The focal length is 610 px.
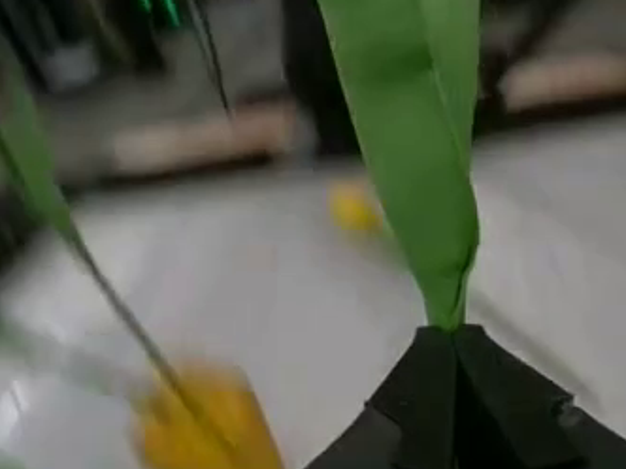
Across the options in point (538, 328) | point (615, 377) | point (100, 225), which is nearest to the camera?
point (615, 377)

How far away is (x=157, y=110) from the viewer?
3.639 m

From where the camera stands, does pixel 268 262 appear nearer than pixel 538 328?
No

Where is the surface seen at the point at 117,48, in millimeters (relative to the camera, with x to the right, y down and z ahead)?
(-1298, -1257, 4373)

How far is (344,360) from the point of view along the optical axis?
463 millimetres

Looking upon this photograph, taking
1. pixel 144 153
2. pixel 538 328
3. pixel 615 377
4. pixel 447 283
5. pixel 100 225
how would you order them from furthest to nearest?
pixel 144 153 > pixel 100 225 > pixel 538 328 > pixel 615 377 > pixel 447 283

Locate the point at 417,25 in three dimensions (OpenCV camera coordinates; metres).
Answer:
(0.020, -0.039, 0.115)

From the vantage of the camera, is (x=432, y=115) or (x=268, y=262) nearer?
(x=432, y=115)

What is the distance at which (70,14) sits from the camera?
4357 millimetres

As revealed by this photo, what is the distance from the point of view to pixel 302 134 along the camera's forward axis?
769 mm

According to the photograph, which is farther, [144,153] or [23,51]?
[23,51]

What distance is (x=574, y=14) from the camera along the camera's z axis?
56.1 cm

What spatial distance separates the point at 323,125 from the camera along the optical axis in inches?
27.57

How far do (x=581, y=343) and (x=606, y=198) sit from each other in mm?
177

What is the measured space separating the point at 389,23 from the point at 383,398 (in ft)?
0.233

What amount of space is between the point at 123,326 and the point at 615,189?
46.6 centimetres

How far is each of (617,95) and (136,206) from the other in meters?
0.574

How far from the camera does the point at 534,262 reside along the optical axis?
483 mm

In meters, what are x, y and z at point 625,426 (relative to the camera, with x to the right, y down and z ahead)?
(0.188, 0.116, 0.343)

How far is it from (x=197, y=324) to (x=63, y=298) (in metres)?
0.182

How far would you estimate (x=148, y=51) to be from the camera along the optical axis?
431.1 cm

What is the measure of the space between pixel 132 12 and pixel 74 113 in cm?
80.0

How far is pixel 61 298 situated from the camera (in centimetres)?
65.4
